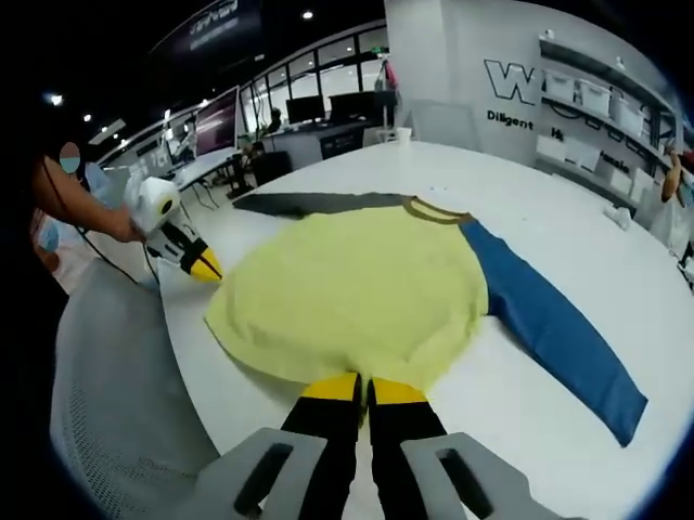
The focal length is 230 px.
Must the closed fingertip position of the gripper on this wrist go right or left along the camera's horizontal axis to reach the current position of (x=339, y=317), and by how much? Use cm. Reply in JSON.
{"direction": "left", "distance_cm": 3.3}

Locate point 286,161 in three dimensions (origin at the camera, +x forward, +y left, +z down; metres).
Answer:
(2.381, 0.852, -1.273)

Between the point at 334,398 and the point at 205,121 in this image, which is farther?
the point at 205,121

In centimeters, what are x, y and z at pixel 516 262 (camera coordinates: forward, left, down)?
(28.2, -23.2, -1.1)

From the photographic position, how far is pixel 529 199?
45.2 cm

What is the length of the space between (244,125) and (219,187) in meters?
2.708

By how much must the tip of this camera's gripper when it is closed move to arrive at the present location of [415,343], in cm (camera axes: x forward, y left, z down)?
(8.6, -4.4, 1.7)

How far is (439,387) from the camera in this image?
0.177 meters

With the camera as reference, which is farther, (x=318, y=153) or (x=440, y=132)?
(x=318, y=153)

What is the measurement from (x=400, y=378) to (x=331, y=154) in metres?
2.346

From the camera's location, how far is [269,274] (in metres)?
0.311

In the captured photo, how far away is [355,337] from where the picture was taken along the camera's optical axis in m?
0.224

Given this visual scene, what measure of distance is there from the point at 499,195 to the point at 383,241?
14.06 inches

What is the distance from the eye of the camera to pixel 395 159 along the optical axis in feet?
2.355

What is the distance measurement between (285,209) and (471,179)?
1.619 feet

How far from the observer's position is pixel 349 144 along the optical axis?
2194 mm

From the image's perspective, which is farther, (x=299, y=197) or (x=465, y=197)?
(x=299, y=197)

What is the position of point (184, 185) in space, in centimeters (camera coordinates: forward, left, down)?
(48.0, 49.7, -24.1)

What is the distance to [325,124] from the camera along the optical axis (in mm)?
2171

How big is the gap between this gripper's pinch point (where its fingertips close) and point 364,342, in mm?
92

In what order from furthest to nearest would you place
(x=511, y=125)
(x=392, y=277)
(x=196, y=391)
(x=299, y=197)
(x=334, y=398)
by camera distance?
(x=511, y=125) → (x=299, y=197) → (x=392, y=277) → (x=196, y=391) → (x=334, y=398)

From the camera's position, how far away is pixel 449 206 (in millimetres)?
427

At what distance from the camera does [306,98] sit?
2303 mm

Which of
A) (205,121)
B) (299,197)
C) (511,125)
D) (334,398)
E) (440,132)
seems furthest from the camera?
(511,125)

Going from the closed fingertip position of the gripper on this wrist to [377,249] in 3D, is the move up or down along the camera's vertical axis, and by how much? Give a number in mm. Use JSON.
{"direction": "up", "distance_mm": 85}

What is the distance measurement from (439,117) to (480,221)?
40.61 inches

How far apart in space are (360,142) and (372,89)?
5.237ft
